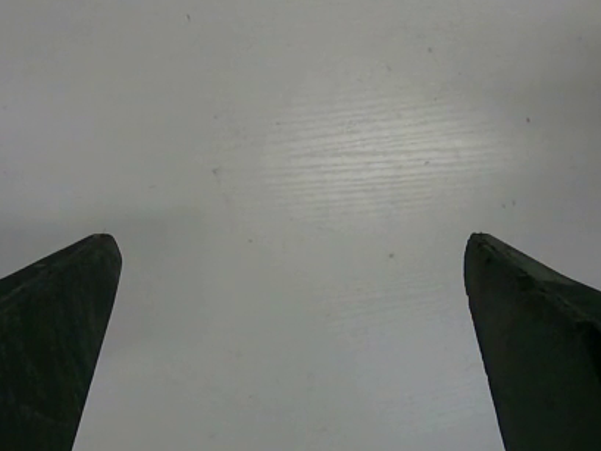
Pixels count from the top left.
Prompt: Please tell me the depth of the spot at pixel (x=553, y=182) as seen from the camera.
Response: Approximately 39 cm

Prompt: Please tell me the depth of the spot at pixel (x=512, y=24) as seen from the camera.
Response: Approximately 37 cm

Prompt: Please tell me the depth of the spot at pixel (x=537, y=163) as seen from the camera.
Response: Approximately 39 cm

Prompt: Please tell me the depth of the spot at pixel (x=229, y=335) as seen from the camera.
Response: Approximately 35 cm

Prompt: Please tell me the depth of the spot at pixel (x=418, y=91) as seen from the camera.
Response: Approximately 36 cm

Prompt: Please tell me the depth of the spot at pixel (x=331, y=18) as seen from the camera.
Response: Approximately 35 cm

